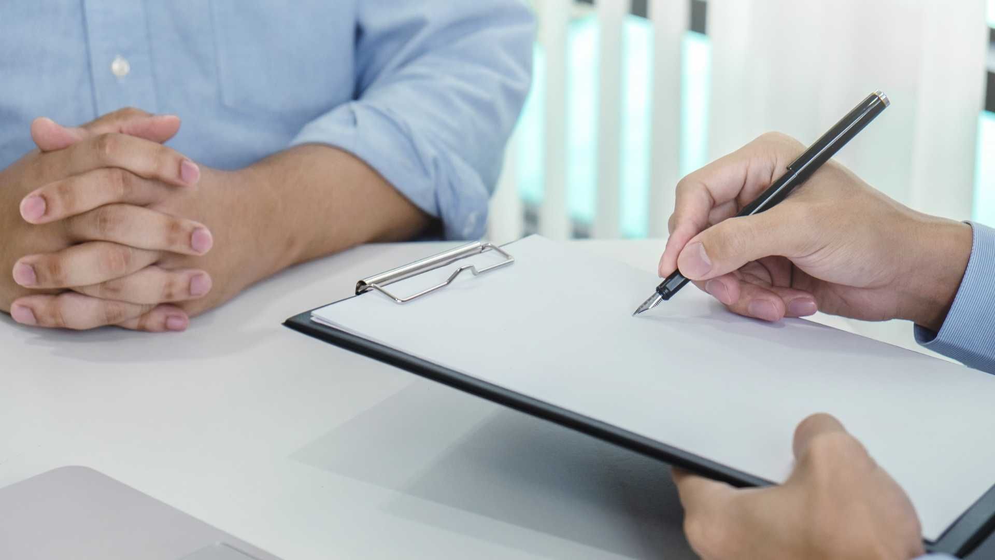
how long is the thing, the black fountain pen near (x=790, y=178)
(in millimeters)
149 mm
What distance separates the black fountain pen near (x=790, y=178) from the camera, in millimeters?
584 mm
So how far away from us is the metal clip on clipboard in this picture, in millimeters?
570 mm
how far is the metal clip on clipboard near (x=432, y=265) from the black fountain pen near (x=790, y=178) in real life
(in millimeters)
164 mm
